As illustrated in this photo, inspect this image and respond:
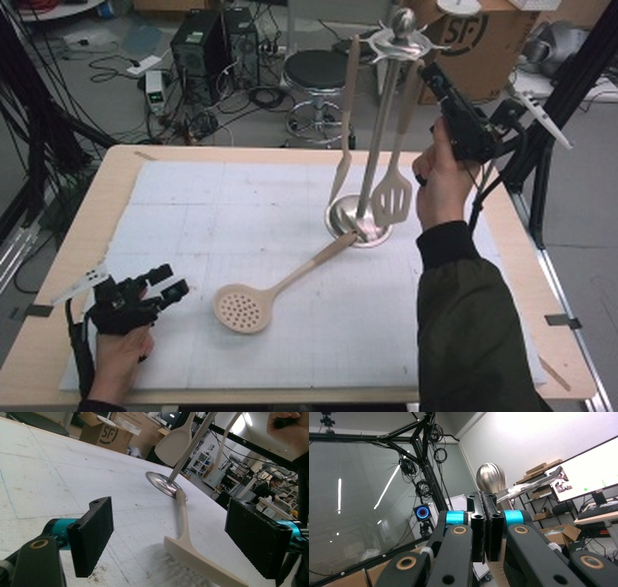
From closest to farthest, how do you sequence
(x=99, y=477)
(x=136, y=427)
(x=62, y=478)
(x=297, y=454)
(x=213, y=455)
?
(x=62, y=478) → (x=99, y=477) → (x=297, y=454) → (x=136, y=427) → (x=213, y=455)

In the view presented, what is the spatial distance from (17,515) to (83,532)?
130mm

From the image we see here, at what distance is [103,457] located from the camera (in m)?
0.39

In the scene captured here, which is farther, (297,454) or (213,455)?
(213,455)

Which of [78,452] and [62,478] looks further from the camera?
[78,452]

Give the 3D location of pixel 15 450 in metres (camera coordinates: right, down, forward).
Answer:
(-0.200, -0.070, 0.226)

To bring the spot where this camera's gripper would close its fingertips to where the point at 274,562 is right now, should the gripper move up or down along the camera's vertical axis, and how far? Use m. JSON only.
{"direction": "down", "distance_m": 0.020}

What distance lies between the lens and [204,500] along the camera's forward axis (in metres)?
0.59

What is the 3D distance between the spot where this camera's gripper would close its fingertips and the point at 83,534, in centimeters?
6.3

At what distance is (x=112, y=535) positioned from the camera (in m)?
0.19

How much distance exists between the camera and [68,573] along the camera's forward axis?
0.12 meters

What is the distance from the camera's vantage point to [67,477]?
0.24m

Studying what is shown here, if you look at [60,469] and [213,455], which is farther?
[213,455]

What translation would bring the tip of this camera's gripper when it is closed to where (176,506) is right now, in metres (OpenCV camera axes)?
(0.044, 0.010, 0.272)

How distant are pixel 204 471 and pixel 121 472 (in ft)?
15.29

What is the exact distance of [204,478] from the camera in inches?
184.72

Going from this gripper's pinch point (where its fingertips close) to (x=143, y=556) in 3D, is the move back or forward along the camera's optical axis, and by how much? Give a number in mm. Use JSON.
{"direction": "forward", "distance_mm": 76}

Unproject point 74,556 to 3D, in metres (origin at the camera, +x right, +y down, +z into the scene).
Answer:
(-0.033, 0.024, 0.065)

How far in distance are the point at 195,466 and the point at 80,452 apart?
186.18 inches

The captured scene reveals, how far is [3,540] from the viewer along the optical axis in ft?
0.40

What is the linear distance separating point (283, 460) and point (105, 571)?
1.21 m

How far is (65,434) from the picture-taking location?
102.1 centimetres

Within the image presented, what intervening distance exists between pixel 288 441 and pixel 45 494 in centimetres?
46.7

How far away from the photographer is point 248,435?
4.26 meters

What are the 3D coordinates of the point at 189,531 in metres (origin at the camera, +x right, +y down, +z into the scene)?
(0.069, 0.064, 0.310)

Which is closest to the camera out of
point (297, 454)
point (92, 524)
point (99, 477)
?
point (92, 524)

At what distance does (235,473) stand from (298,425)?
4.39m
